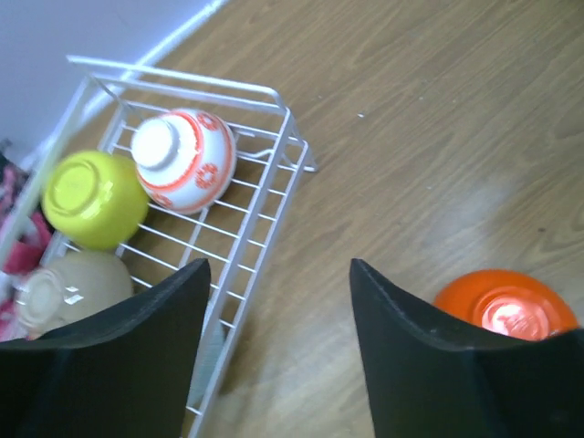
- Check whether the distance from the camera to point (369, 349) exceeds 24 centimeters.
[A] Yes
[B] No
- [B]
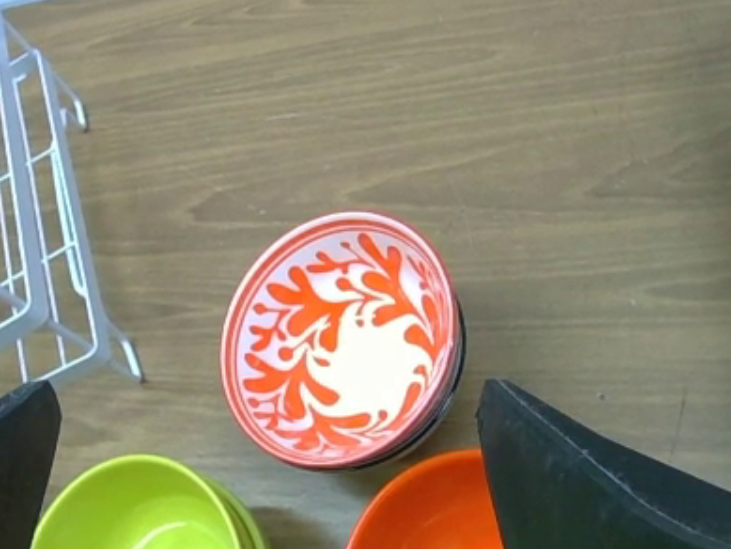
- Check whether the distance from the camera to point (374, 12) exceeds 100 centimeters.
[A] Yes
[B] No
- [B]
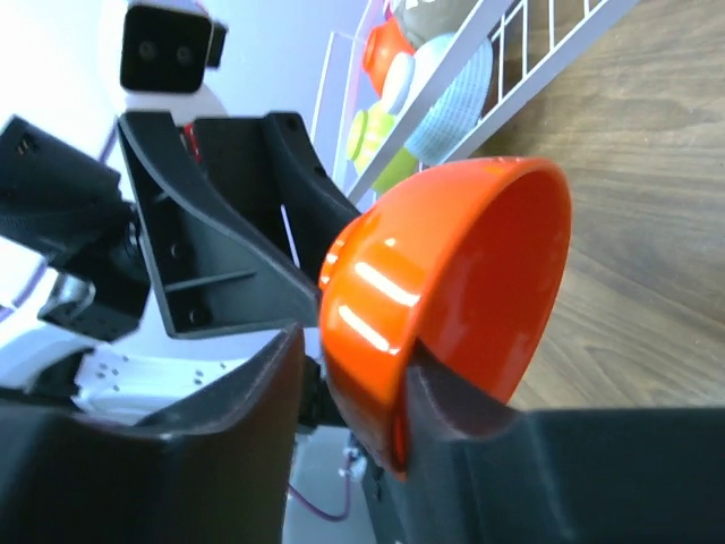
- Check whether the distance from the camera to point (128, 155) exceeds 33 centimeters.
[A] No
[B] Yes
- [A]
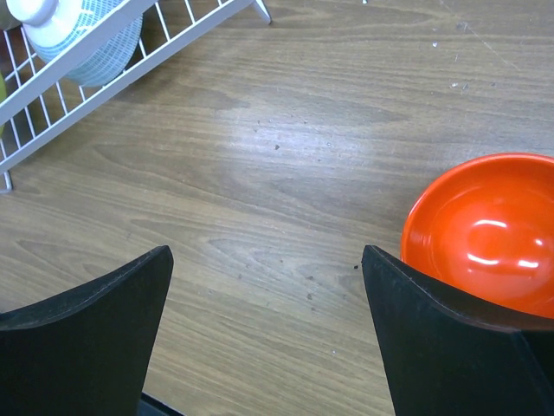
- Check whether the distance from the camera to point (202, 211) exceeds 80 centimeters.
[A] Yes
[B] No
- [B]
